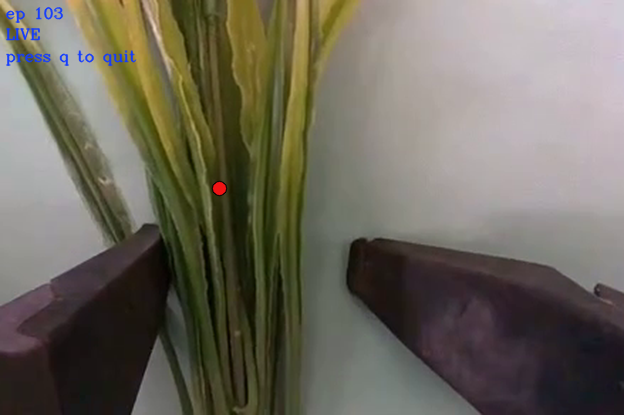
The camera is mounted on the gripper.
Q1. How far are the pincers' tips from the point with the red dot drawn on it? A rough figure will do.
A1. ~3 cm.

